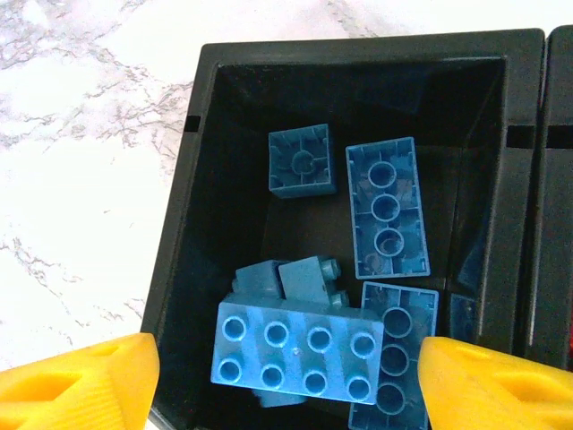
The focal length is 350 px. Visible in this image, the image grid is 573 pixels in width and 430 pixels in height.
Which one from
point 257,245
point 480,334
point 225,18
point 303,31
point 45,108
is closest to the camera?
point 480,334

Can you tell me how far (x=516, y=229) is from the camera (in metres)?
0.10

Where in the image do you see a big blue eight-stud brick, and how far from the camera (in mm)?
(295, 354), 133 mm

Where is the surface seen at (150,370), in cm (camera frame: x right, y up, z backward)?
(-3.5, -3.9, -8.9)

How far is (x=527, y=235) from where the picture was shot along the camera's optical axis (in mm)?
97

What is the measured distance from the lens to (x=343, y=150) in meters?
0.20

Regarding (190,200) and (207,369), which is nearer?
(190,200)

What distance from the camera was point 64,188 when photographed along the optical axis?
0.27 m

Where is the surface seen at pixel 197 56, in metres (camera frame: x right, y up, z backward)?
(-0.062, 0.112, -0.245)

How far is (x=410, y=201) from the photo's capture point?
0.533 feet

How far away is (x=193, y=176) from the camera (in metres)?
0.14

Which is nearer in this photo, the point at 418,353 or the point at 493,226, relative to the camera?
the point at 493,226

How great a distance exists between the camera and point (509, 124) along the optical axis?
103 millimetres

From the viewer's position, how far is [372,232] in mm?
167

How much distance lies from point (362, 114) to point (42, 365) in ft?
0.48

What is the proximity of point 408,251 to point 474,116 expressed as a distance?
0.06 meters

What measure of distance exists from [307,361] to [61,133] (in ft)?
0.87

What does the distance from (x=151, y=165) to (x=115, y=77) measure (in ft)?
0.28
